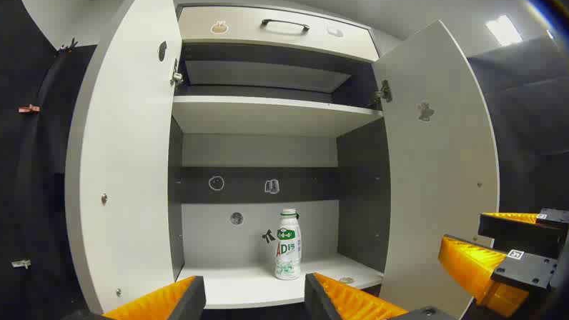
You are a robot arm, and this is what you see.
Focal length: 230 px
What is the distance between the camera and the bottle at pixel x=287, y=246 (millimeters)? 501 millimeters
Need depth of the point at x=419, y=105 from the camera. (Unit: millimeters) 400 millimeters
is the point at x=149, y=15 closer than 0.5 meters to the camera yes
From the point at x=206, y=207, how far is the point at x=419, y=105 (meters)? 0.622 meters
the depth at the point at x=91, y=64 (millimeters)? 117 millimeters
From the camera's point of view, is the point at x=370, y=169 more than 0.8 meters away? no
